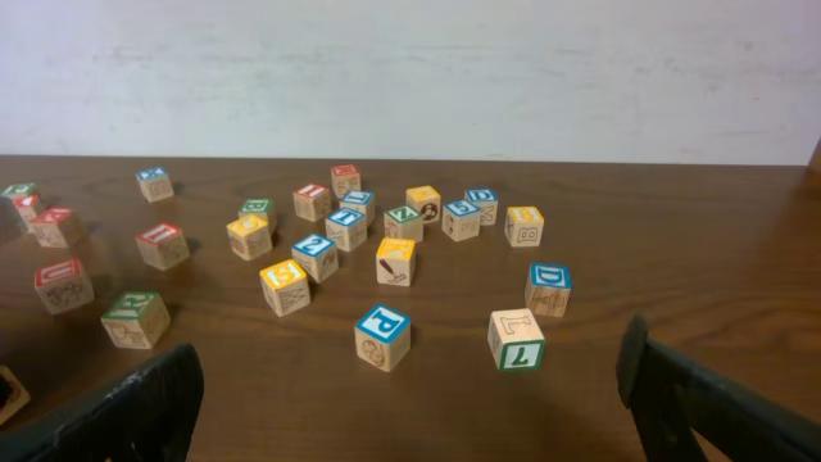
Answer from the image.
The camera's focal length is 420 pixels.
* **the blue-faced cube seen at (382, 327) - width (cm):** 4.2
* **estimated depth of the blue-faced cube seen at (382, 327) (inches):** 11.3
